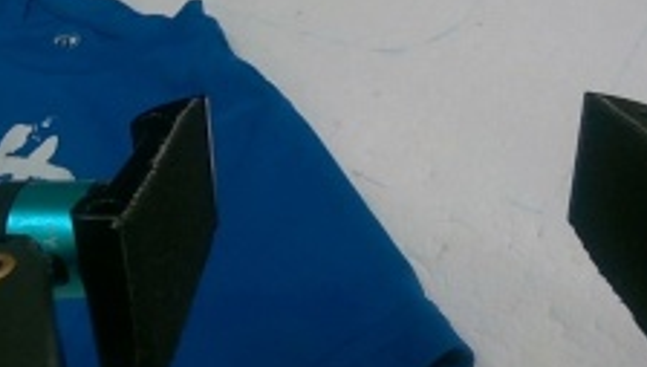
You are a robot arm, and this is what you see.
sensor-to-surface at column 509, row 174 distance: 21 cm
the surface at column 365, row 21 depth: 29 cm
the surface at column 593, row 313 distance from viewpoint: 17 cm
lens-to-surface at column 30, row 125 distance: 27 cm
measured depth of the surface at column 249, row 301: 19 cm
closest to lens, the surface at column 446, row 111 or the surface at column 166, row 50: the surface at column 446, row 111
